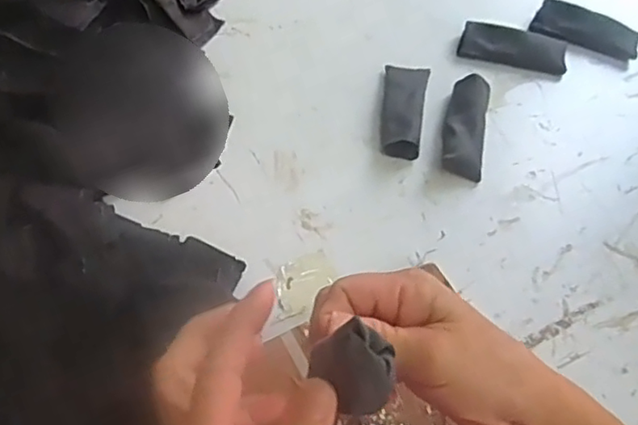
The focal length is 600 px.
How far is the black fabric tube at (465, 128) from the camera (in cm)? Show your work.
Endpoints: (472, 73), (460, 178)
True size ≈ 9.6 cm
Apparent size = √((472 - 460)² + (178 - 73)²) = 106 px
Depth = focal length · true size / apparent size = 600 · 9.6 / 106 = 54.3 cm
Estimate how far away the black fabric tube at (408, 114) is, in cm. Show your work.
Endpoints: (407, 68), (394, 158)
True size ≈ 8.5 cm
Apparent size = √((407 - 394)² + (158 - 68)²) = 91 px
Depth = focal length · true size / apparent size = 600 · 8.5 / 91 = 56.0 cm
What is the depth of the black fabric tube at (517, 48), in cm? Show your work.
Endpoints: (460, 37), (565, 59)
True size ≈ 10.8 cm
Apparent size = √((565 - 460)² + (59 - 37)²) = 107 px
Depth = focal length · true size / apparent size = 600 · 10.8 / 107 = 60.6 cm
